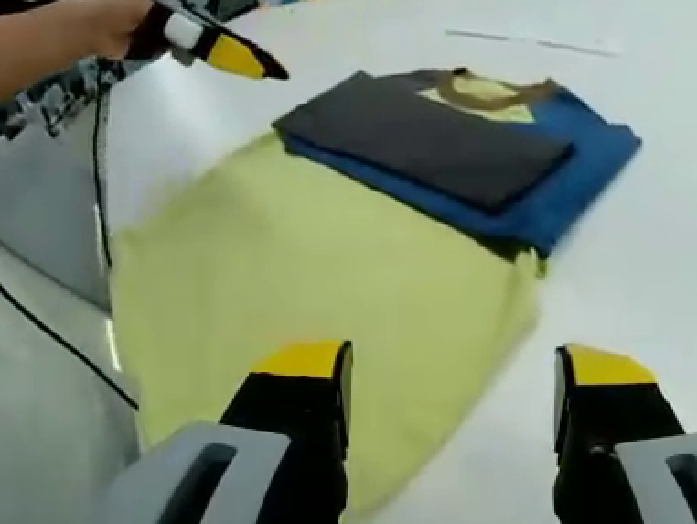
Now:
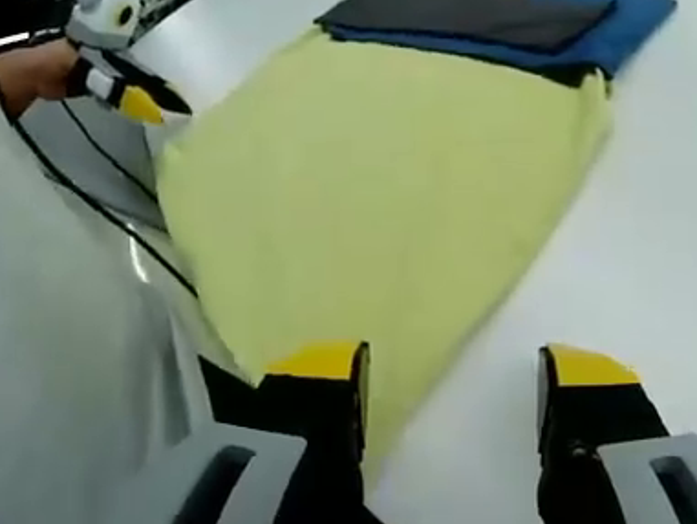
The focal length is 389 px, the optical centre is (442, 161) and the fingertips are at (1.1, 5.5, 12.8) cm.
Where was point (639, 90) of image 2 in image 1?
[579, 261]
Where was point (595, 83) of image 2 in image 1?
[528, 262]
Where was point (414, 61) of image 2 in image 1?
[357, 197]
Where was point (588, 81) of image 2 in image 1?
[521, 258]
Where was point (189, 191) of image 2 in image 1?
[136, 299]
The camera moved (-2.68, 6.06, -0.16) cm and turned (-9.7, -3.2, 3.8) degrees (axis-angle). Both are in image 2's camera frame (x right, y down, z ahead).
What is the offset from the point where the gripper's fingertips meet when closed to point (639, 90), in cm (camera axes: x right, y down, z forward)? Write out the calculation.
In image 1: (579, 261)
Lens distortion: too large to triangulate
Estimated depth ~ 20.4 cm
Right of the camera ~ 11.5 cm
Down from the camera ~ -4.1 cm
From the fingertips = (right, down, depth) - fingertips = (11.5, -4.1, 20.4) - (1.1, 5.5, 12.8) = (10.4, -9.6, 7.6) cm
Is that point where the fingertips would close? no
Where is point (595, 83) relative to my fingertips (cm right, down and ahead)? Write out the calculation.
In image 1: (528, 262)
Lens distortion: too large to triangulate
Estimated depth ~ 20.7 cm
Right of the camera ~ 8.7 cm
Down from the camera ~ -4.5 cm
From the fingertips = (right, down, depth) - fingertips = (8.7, -4.5, 20.7) - (1.1, 5.5, 12.8) = (7.6, -10.0, 7.9) cm
Is that point where the fingertips would close? no
